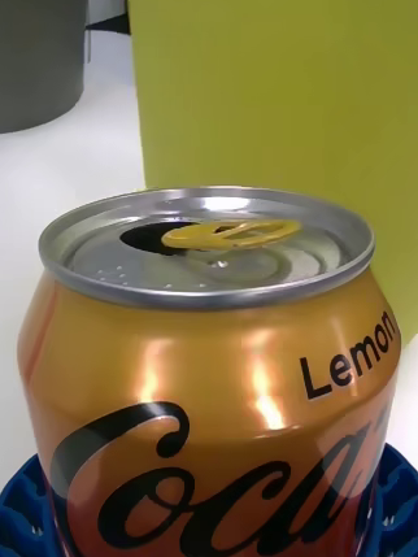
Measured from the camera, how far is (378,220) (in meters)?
0.173

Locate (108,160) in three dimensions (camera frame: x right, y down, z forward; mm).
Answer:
(-74, -88, 378)

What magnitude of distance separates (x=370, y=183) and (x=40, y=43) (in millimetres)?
289

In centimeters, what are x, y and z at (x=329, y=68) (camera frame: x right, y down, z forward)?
(3.3, -5.9, 14.1)

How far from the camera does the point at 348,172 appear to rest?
0.531ft

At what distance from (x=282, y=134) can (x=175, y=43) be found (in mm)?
47

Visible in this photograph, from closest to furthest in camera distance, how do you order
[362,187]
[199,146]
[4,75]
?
[362,187] < [199,146] < [4,75]

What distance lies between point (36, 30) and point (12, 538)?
0.340m

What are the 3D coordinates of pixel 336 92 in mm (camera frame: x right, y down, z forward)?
(37, -53, 145)

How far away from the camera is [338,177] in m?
0.165

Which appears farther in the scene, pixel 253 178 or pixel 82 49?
pixel 82 49

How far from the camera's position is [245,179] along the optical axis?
0.184 meters

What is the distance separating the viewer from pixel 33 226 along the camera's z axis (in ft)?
1.058

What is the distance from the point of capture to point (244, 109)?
0.544 ft

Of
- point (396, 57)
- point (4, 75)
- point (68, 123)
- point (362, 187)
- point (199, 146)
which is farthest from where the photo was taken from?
point (68, 123)

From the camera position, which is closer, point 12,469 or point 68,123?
point 12,469

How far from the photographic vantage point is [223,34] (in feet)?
0.501

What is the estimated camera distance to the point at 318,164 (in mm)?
164

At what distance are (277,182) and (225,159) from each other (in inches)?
0.87

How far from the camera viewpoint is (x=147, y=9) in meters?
0.170

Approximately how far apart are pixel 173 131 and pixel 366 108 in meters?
0.080

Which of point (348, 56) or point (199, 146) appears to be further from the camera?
point (199, 146)

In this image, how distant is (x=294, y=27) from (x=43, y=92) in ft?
0.969
